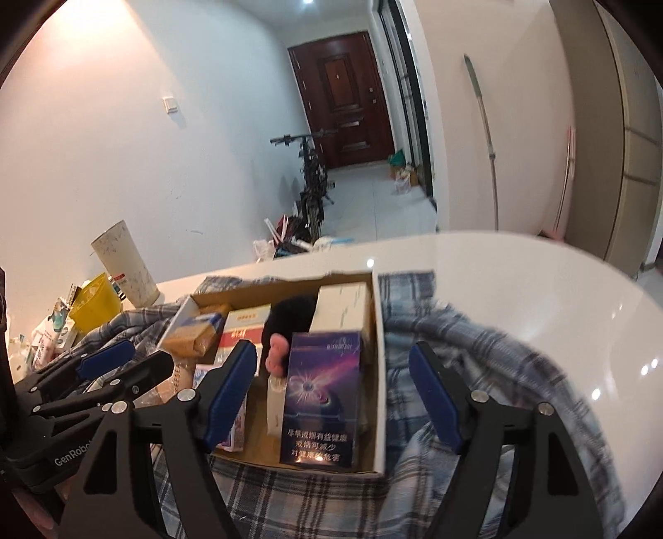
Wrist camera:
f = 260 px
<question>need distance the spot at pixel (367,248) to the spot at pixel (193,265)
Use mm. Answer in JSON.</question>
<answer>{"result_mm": 1002}</answer>
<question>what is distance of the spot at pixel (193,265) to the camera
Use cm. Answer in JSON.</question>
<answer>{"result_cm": 109.0}</answer>
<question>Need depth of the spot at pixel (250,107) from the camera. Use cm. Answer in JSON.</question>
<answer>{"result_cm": 166.8}</answer>
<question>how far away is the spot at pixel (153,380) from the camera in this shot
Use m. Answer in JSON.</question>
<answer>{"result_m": 0.117}</answer>
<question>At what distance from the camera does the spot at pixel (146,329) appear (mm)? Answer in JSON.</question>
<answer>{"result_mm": 300}</answer>
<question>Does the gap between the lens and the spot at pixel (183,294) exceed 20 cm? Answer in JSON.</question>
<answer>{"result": true}</answer>
